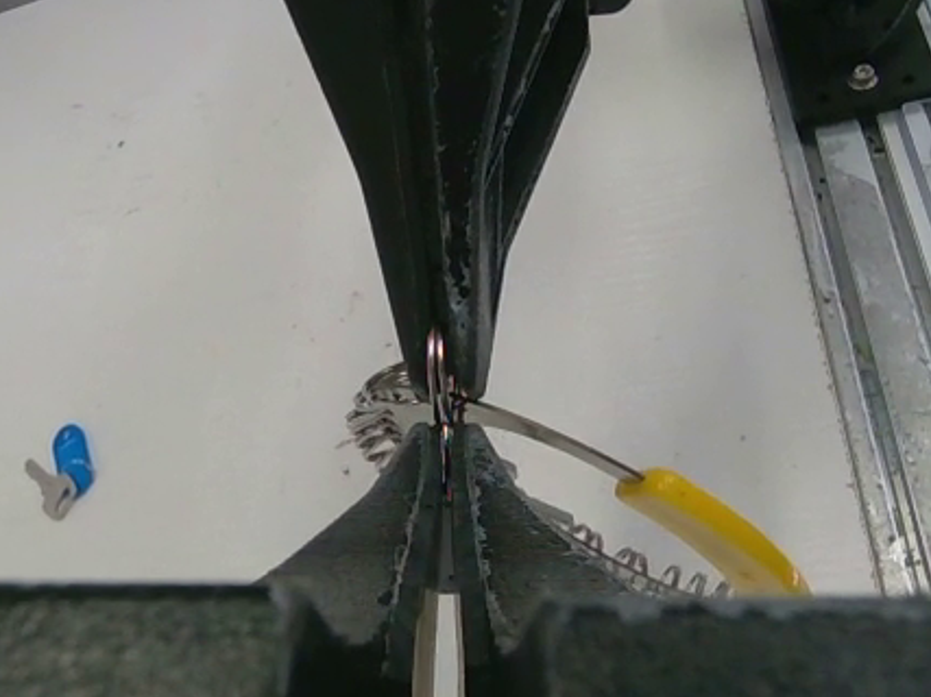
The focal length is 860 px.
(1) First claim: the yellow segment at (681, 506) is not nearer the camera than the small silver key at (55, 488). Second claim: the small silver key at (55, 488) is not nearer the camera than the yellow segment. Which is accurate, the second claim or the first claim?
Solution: The second claim
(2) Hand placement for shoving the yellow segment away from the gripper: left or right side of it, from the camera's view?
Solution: Left
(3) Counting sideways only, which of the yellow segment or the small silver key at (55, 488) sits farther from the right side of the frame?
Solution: The small silver key
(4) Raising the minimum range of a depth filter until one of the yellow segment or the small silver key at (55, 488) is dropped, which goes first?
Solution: The yellow segment
